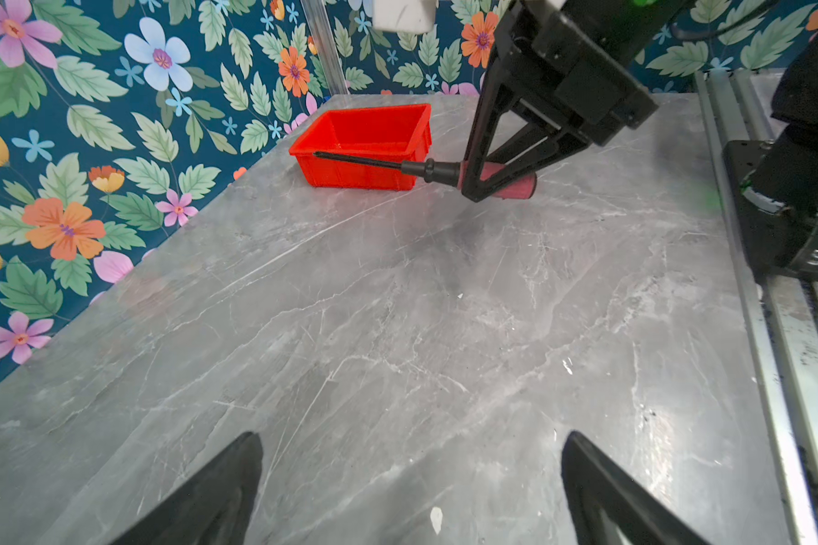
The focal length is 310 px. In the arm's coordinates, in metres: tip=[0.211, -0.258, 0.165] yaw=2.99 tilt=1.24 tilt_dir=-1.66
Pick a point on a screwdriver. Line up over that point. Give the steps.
Screwdriver: at (429, 171)
Spot straight below the gripper: (466, 518)
Offset right in the picture ≈ 0.003 m
Offset up in the picture ≈ 0.180 m
Picture right, in the arm's axes = (cos(yaw), sin(yaw)) = (cos(2.99), sin(2.99)) = (-0.989, 0.151)
Picture up, in the arm's axes = (-sin(yaw), cos(yaw)) = (-0.151, -0.989)
Move = offset right × picture right + offset up × picture up = 0.003 × (-0.989, 0.151) + 0.180 × (-0.151, -0.989) = (-0.030, -0.178) m
Target = tip + move = (0.211, -0.258) + (-0.030, -0.178) = (0.181, -0.436) m
Length of the move = √((-0.030)² + (-0.178)²) = 0.181 m
Lined up to begin with (within 0.02 m)? 0.181 ≥ 0.02, so no
